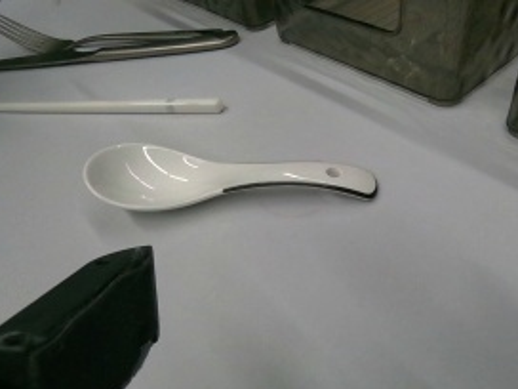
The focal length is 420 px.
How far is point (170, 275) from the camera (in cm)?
17.4
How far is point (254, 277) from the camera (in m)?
0.167
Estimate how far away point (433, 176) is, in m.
0.186
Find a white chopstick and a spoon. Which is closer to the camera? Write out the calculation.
White chopstick: pixel (170, 105), depth ≈ 25.5 cm
Spoon: pixel (141, 176), depth ≈ 20.1 cm
Comparison: 20.1 < 25.5
Closer: spoon
